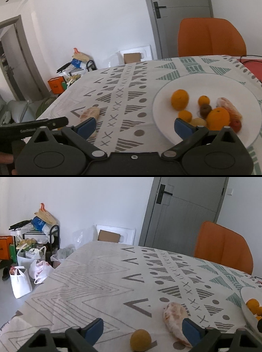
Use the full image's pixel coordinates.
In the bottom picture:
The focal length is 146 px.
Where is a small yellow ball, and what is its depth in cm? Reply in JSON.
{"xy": [140, 340], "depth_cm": 16.0}
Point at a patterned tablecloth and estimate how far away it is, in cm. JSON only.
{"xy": [98, 288], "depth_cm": 24.6}
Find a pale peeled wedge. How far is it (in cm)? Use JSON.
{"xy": [175, 321], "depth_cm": 19.8}
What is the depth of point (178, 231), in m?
1.626
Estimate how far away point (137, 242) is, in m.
1.676
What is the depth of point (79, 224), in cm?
148.1
